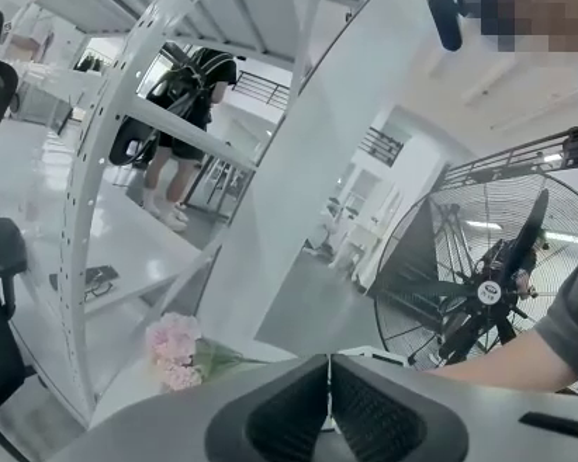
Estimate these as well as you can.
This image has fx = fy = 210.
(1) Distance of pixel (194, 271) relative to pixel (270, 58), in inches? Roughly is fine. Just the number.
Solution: 34
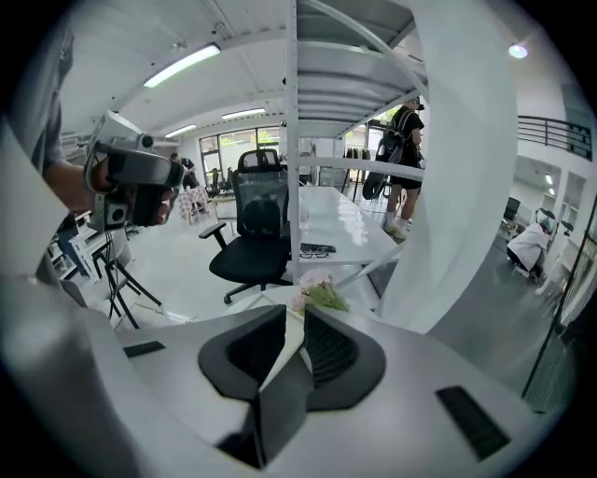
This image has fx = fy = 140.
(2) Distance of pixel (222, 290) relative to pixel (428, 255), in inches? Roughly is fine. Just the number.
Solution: 61
